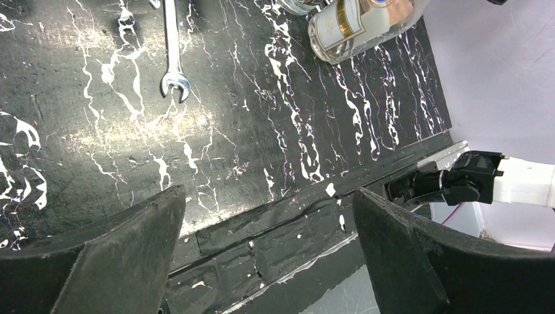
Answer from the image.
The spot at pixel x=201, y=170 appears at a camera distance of 12.9 inches.
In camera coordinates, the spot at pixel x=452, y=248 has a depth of 2.8 inches.
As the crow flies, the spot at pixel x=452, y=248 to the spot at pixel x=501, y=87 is 31.1 inches.
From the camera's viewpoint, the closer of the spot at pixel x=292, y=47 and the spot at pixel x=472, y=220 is the spot at pixel x=292, y=47.
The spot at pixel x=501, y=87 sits 25.9 inches from the camera.
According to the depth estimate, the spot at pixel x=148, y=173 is 11.6 inches from the camera.
